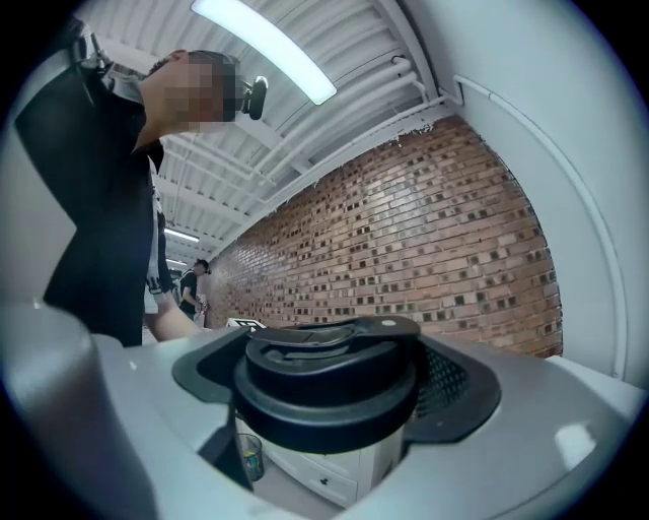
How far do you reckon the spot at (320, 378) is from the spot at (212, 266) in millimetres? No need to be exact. 4938 mm.
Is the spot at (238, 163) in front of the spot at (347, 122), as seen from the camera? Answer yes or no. No.
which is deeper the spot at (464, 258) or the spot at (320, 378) The spot at (464, 258).
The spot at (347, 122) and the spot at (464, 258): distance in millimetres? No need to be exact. 1695 mm.
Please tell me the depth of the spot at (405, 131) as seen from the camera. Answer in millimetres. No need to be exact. 1042 mm.
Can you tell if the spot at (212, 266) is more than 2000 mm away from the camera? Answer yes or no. Yes.
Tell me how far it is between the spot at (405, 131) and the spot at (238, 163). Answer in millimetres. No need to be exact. 1859 mm.
